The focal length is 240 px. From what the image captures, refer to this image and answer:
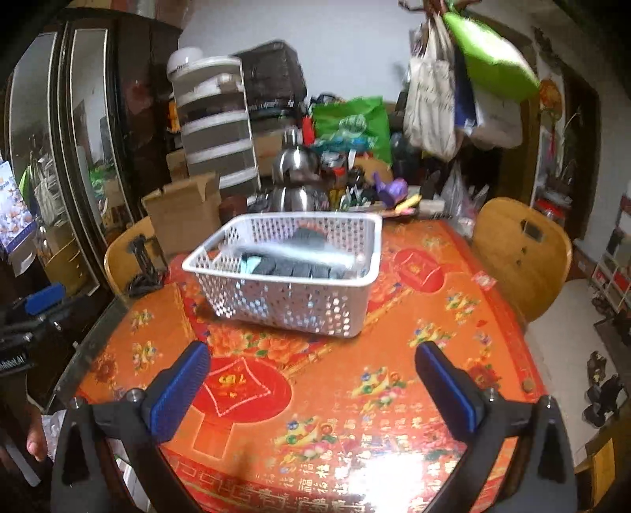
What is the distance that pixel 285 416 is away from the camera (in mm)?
267

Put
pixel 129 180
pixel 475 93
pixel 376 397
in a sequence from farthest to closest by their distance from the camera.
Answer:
pixel 129 180, pixel 475 93, pixel 376 397

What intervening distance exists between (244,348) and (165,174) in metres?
1.240

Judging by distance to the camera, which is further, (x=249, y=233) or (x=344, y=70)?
(x=344, y=70)

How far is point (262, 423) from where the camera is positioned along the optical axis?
26.0cm

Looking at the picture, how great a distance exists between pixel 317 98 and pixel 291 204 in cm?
107.1

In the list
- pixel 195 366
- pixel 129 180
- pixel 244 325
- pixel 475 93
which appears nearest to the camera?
pixel 195 366

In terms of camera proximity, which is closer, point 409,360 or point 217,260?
point 409,360

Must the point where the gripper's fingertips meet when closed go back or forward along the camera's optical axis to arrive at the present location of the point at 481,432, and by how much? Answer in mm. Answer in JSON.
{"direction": "back", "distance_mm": 81}

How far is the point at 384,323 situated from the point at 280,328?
173 mm

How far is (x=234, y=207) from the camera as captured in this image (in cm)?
63.1

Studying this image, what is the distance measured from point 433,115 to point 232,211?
2.520 feet

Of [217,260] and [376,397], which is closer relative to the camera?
[376,397]

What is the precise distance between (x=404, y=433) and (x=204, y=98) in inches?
35.57

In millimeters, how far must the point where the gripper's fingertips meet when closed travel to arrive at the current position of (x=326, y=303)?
182

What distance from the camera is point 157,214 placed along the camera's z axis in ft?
1.936

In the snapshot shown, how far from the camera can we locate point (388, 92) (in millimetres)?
1139

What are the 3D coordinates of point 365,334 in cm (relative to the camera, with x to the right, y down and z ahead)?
(8.3, 9.9, 36.6)

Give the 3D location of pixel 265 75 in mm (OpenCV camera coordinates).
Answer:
(-224, -930, 858)

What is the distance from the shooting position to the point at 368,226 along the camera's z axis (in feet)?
1.419

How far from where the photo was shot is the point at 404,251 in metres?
0.549

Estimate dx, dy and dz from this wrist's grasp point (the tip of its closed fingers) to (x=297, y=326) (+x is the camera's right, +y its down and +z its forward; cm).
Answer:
(-2.3, 4.8, 23.2)

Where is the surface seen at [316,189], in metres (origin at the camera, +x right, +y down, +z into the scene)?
(0.009, -0.203, 0.579)

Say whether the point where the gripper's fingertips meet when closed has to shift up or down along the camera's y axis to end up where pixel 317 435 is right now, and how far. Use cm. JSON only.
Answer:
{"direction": "down", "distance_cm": 16.0}

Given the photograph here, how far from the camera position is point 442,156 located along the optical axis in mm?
735

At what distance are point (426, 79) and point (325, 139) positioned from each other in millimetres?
597

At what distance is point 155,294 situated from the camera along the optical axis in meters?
0.507
